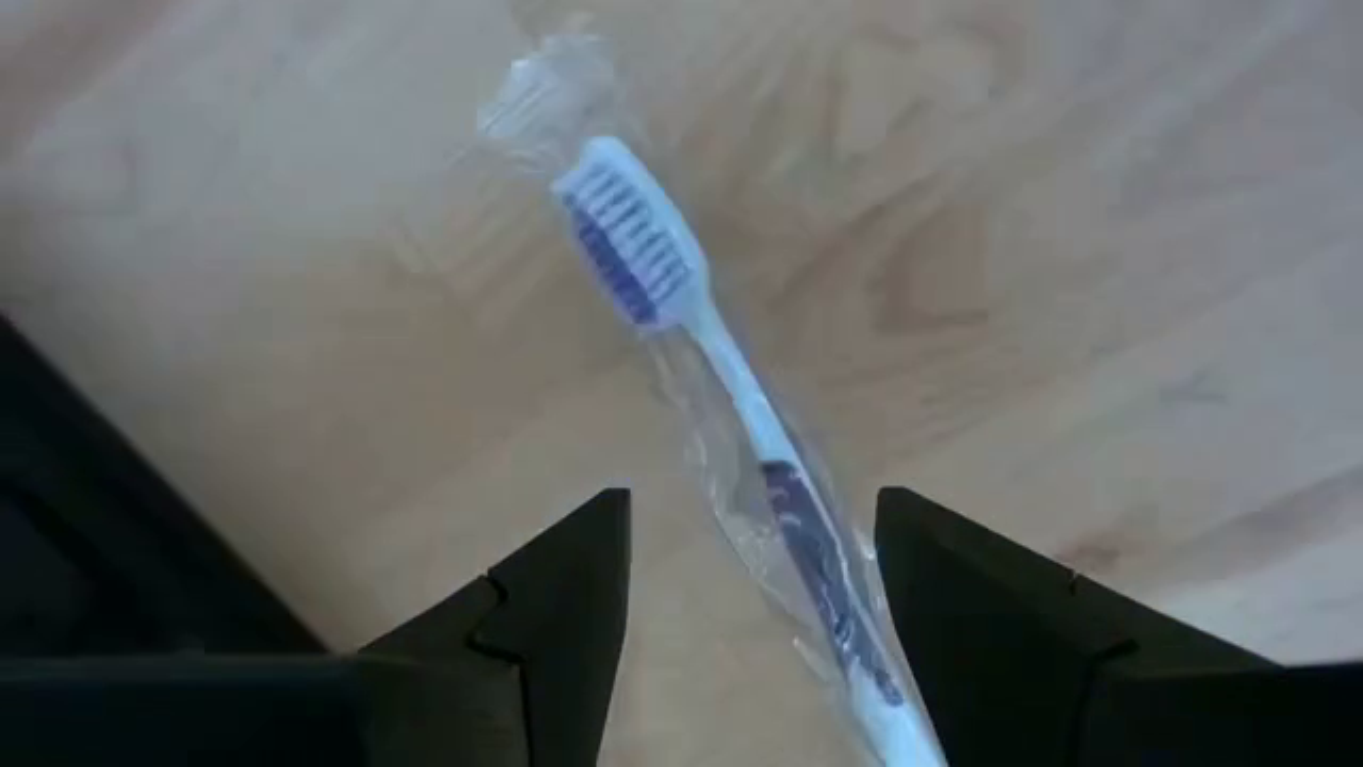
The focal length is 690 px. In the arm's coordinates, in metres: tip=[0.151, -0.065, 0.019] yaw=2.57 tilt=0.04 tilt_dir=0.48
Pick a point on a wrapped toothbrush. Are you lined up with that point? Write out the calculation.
Wrapped toothbrush: pixel (714, 395)
Going straight down, the gripper lands at: (741, 428)
Gap right in the image ≈ -0.005 m
Gap up in the image ≈ 0.006 m
Image right, in the arm's axes = (cos(yaw), sin(yaw)) = (cos(2.57), sin(2.57)) = (-0.841, 0.541)
Image up, in the arm's axes = (-sin(yaw), cos(yaw)) = (-0.541, -0.841)
Move = gap right × image right + gap up × image up = -0.005 × (-0.841, 0.541) + 0.006 × (-0.541, -0.841) = (0.001, -0.008) m
Goal = tip + move = (0.151, -0.065) + (0.001, -0.008) = (0.152, -0.073) m
Distance to move = √(0.001² + (-0.008)²) = 0.008 m
Lined up (within 0.02 m)? 0.008 < 0.02, so yes
